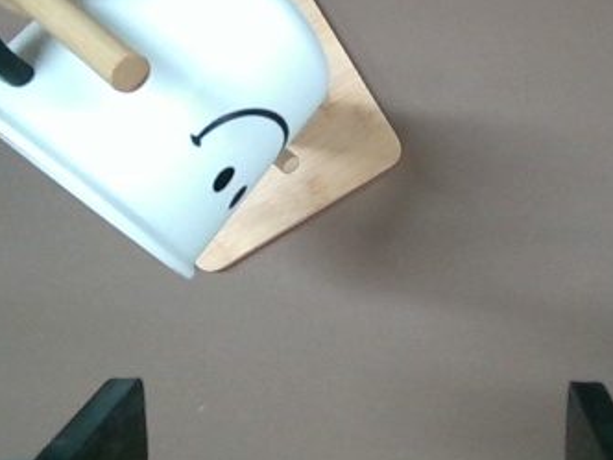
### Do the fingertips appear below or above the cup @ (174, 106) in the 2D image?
Below.

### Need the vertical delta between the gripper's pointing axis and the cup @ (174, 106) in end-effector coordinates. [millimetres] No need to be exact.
Up by 71 mm.

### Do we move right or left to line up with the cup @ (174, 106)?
Left.

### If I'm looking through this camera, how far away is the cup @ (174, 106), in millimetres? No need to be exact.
210 mm.

